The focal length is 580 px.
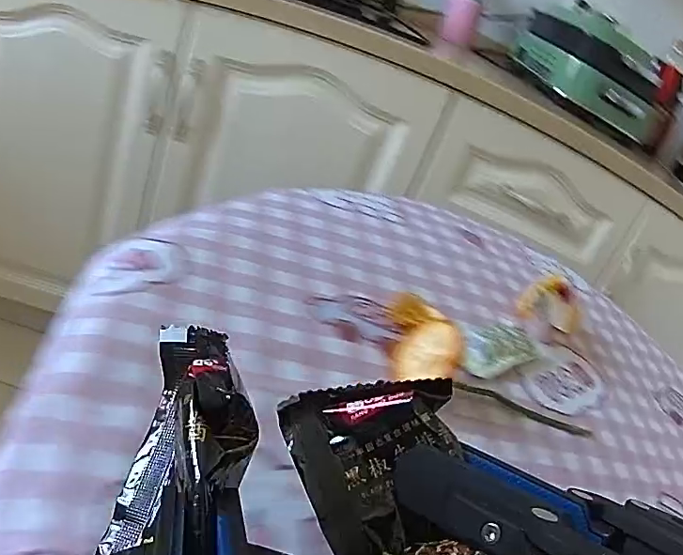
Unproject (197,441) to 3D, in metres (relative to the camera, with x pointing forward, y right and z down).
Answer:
(0.114, -0.029, 0.034)

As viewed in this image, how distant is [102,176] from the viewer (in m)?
0.918

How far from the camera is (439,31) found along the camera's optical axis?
121.7cm

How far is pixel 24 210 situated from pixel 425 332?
0.905 m

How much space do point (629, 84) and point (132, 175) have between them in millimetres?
907

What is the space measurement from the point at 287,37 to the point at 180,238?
587mm

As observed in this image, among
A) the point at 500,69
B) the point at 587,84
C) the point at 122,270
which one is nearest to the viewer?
the point at 122,270

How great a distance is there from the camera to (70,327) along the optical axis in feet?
0.777

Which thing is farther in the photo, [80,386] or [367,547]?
[80,386]

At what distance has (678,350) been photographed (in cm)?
110.0

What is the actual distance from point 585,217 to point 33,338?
111.0cm

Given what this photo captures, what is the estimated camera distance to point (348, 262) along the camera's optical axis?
37.1 centimetres

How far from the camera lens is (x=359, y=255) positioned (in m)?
0.384

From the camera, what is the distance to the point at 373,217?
439 mm

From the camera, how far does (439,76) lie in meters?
0.834

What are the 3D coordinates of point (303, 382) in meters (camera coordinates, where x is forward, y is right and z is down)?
(0.265, -0.017, 0.048)

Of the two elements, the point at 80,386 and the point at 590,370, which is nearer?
the point at 80,386
